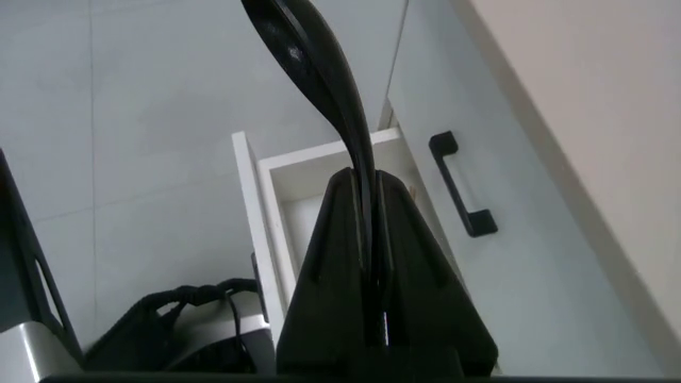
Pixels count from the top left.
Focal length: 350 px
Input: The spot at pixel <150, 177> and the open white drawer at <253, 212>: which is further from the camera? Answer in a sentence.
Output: Between the spot at pixel <150, 177> and the open white drawer at <253, 212>, the object deeper in the scene is the spot at pixel <150, 177>.
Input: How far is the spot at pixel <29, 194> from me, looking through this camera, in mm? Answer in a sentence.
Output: The camera is separated from the spot at pixel <29, 194> by 1071 millimetres.
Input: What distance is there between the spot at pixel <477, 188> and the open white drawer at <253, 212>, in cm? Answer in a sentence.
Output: The actual distance between the spot at pixel <477, 188> and the open white drawer at <253, 212> is close to 27 centimetres.
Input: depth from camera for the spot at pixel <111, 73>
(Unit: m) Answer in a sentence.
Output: The spot at pixel <111, 73> sits 1.22 metres from the camera.
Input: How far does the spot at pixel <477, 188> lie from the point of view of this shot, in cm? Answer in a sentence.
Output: The spot at pixel <477, 188> has a depth from the camera of 30 centimetres.
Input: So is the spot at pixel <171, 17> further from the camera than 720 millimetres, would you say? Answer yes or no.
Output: Yes
